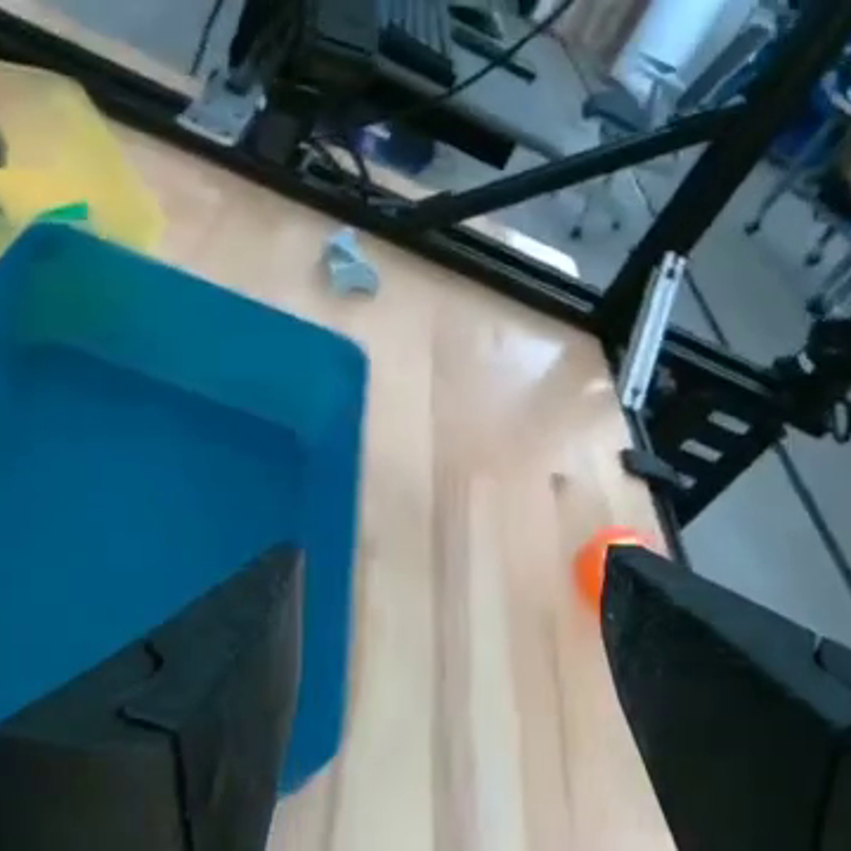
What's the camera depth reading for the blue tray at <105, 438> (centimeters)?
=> 38.5
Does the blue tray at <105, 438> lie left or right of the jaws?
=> left
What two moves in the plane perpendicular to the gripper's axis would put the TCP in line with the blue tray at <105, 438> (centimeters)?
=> 14.8 left, then 7.8 down
